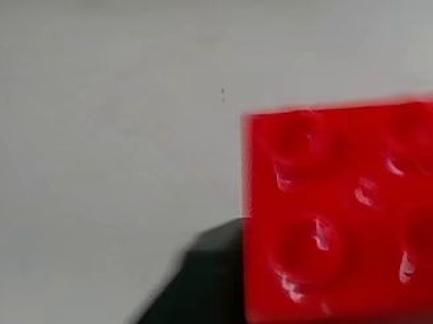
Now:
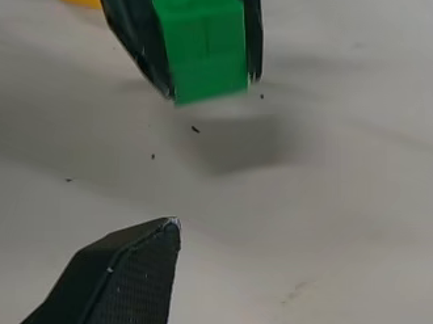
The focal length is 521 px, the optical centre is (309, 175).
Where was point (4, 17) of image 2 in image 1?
out of view
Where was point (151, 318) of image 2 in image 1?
on the gripper
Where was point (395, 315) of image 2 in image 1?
out of view
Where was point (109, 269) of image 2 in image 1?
on the gripper
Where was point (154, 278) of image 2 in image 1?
on the gripper
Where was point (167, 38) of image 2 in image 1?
out of view
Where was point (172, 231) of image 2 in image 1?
on the gripper
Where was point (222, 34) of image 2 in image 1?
out of view
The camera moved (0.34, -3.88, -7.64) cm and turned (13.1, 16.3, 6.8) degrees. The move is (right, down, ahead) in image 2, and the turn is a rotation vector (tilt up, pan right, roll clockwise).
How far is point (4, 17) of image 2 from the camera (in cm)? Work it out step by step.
In image 1: out of view, so can't triangulate
Depth ≈ 30.8 cm
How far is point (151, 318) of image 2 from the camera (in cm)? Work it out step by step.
In image 1: it moves with the camera, so can't triangulate
Depth ≈ 8.5 cm
